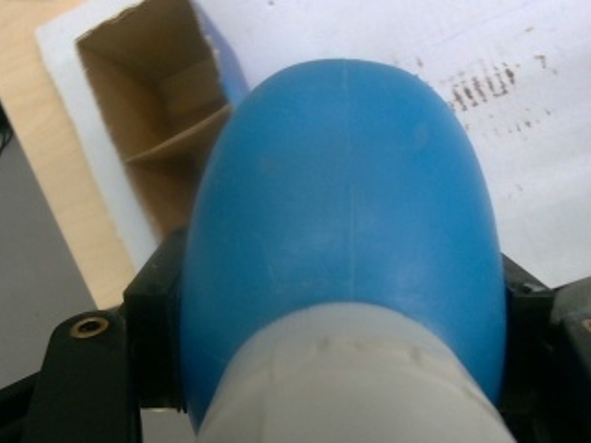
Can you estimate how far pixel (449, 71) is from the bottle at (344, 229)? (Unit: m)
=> approx. 0.429 m
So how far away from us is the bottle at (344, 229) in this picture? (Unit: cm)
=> approx. 6.9 cm
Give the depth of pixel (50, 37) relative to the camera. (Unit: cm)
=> approx. 47.3 cm
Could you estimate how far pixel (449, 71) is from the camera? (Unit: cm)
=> approx. 43.4 cm
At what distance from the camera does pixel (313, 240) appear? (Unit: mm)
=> approx. 69 mm
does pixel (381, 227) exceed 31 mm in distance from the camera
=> yes
